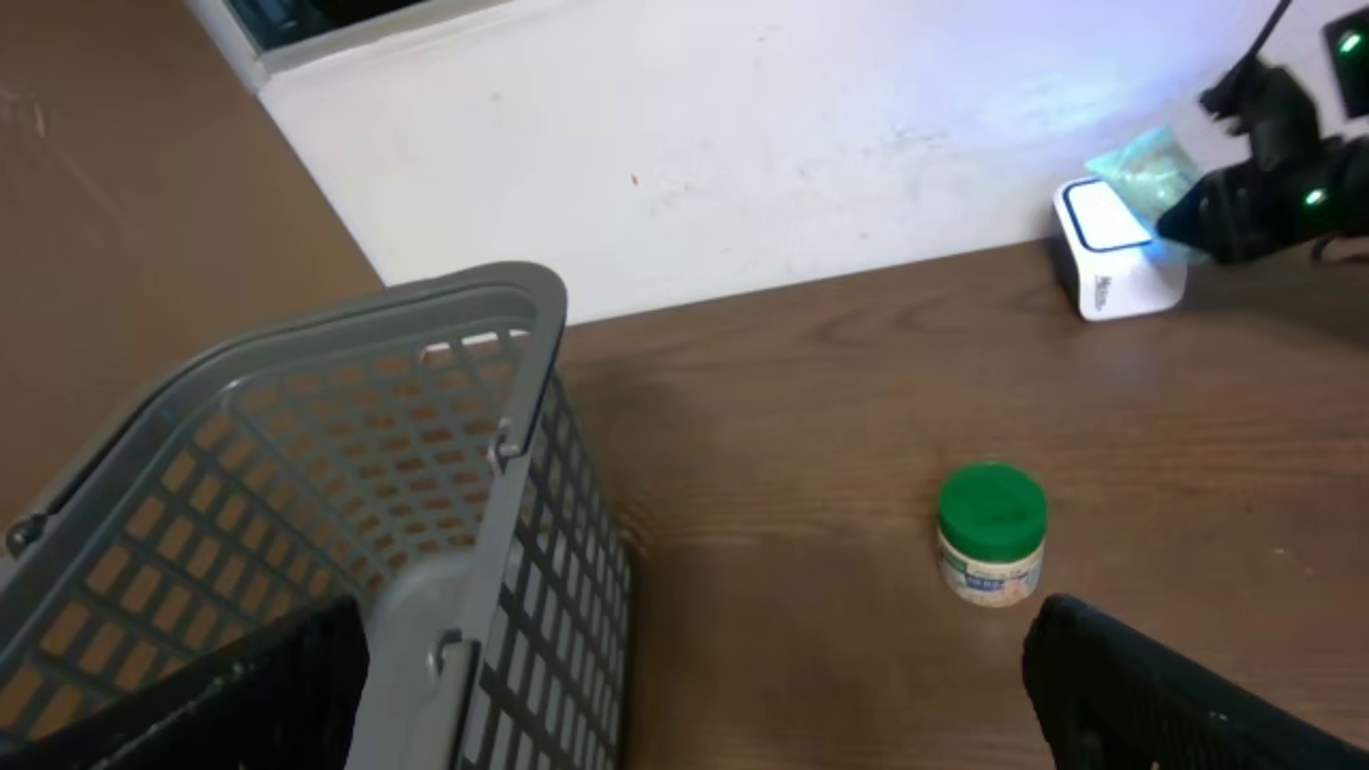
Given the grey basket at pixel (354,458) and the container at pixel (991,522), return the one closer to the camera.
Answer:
the container
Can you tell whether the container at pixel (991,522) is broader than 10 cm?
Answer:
no
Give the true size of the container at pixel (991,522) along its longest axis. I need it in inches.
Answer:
3.9 in
